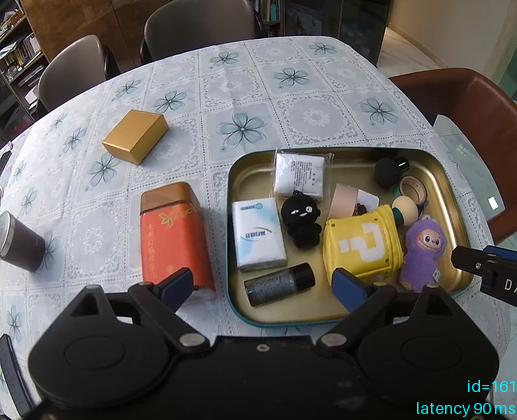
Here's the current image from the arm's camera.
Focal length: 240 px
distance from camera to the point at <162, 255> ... 0.21 m
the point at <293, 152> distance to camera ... 0.29 m
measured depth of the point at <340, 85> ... 0.42 m
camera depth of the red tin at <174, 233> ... 0.22 m
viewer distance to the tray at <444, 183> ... 0.28 m
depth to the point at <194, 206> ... 0.26 m
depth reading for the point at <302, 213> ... 0.26 m
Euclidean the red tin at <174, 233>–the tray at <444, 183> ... 0.36 m
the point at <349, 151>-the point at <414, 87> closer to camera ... the point at <349, 151>
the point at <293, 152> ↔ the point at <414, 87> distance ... 0.59 m
